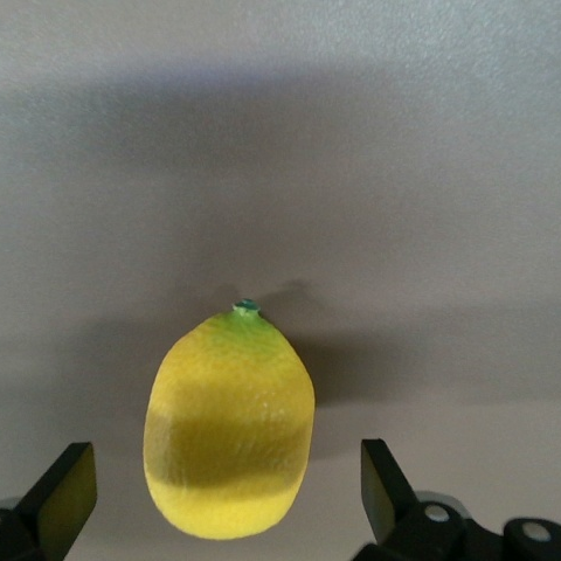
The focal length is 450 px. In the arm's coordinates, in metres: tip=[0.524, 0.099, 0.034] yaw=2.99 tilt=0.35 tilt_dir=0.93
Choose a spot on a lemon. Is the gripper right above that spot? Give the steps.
Lemon: at (229, 435)
Where the gripper would land: (229, 446)
Gap right in the picture ≈ 0.005 m
Gap up in the picture ≈ 0.022 m
Picture right, in the arm's axes = (cos(yaw), sin(yaw)) = (cos(2.99), sin(2.99)) = (-0.989, 0.151)
Picture up, in the arm's axes = (-sin(yaw), cos(yaw)) = (-0.151, -0.989)
Move = gap right × picture right + gap up × picture up = 0.005 × (-0.989, 0.151) + 0.022 × (-0.151, -0.989) = (-0.008, -0.021) m
New position = tip + move = (0.524, 0.099) + (-0.008, -0.021) = (0.516, 0.078) m
Distance to move = √((-0.008)² + (-0.021)²) = 0.022 m
Lined up (within 0.02 m)? 0.022 ≥ 0.02, so no
